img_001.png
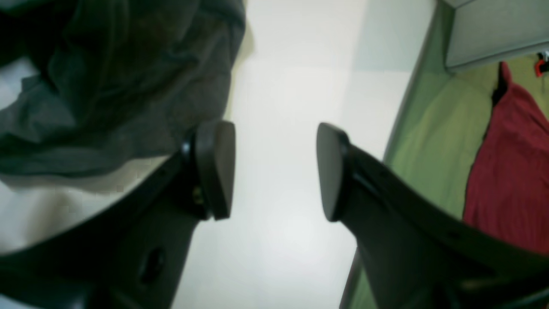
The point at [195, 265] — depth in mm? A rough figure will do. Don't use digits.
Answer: two hundred forty-five millimetres
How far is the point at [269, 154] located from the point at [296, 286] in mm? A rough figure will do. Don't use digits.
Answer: one hundred sixty-eight millimetres
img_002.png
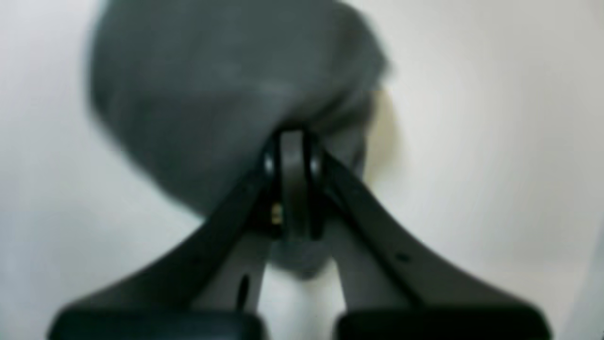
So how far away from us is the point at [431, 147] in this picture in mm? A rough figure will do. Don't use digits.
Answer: one hundred ninety-two millimetres
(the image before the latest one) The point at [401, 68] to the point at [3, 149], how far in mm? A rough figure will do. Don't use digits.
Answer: four hundred fifty-one millimetres
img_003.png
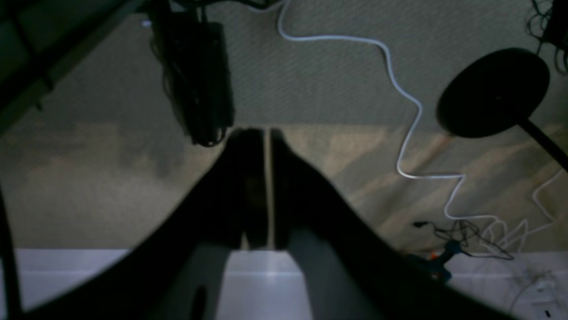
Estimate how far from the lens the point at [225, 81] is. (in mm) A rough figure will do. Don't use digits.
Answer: five hundred ninety-four millimetres
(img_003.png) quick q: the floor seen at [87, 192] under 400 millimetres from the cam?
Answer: no
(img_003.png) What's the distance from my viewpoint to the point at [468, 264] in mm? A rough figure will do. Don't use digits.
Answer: one thousand one hundred seventy-six millimetres
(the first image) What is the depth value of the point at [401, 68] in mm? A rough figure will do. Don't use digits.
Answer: three hundred fifty millimetres
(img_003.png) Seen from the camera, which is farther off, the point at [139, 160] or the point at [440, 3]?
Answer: the point at [139, 160]
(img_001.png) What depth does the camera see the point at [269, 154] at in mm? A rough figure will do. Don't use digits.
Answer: two hundred seventy-three millimetres
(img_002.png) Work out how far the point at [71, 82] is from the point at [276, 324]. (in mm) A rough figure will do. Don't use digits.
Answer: two hundred ten millimetres
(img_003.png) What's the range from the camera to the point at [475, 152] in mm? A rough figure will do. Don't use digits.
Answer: eight hundred thirty-two millimetres
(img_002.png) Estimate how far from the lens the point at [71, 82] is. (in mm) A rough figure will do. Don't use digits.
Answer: one hundred sixty-two millimetres
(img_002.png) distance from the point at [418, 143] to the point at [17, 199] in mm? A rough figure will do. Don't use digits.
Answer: two hundred seventy millimetres
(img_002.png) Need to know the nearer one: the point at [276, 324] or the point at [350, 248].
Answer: the point at [350, 248]
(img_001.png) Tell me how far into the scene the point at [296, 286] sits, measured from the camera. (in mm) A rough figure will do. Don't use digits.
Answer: two hundred ninety-two millimetres
